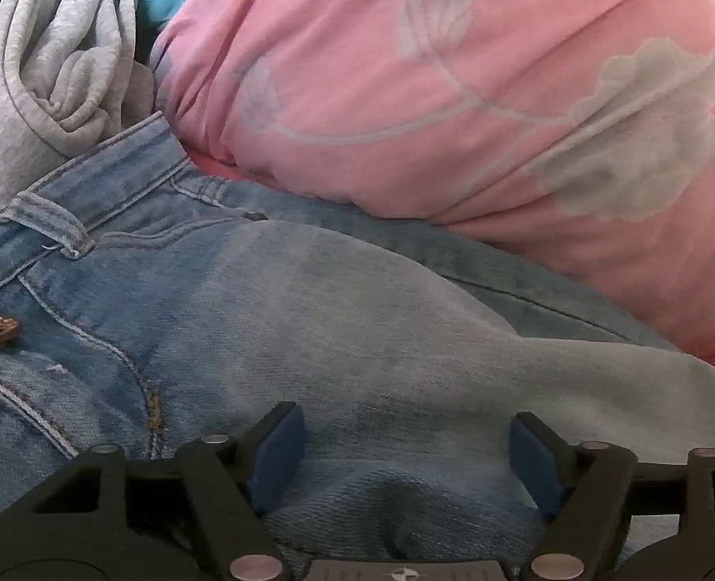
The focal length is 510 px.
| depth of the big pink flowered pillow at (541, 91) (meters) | 0.196 |
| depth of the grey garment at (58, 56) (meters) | 0.196 |
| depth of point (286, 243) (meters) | 0.206 |
